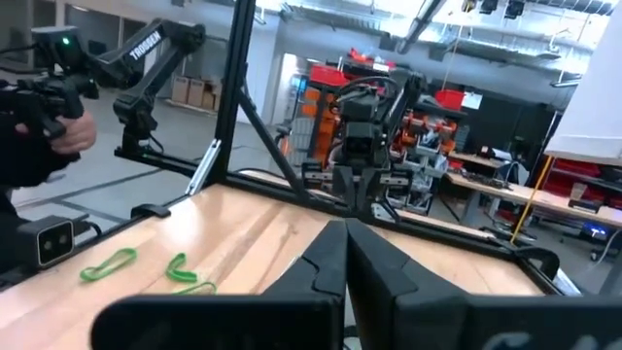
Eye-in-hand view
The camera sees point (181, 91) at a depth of 478 centimetres.
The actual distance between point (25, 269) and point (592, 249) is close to 470 centimetres.
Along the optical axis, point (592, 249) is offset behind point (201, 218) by 291 centimetres.
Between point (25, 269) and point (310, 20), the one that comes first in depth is point (25, 269).
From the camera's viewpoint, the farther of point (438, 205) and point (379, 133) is point (438, 205).
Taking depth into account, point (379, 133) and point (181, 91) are 493 centimetres apart.
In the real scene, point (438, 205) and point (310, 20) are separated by 322 centimetres, point to point.
